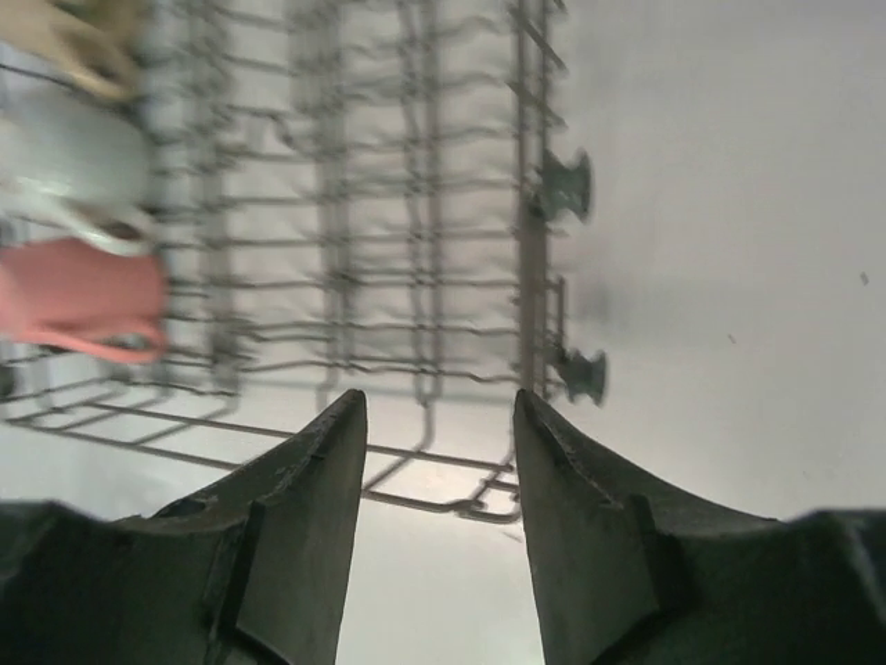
(1) Would shifting the gripper slightly leftward, as seen by the camera, bring it nearer to the white mug at pixel (76, 166)?
a: no
b: yes
Solution: b
(2) Which side edge of the image, right or left, would the white mug at pixel (76, 166) reach first if pushed sideways along the shortest route out?
a: right
b: left
Solution: b
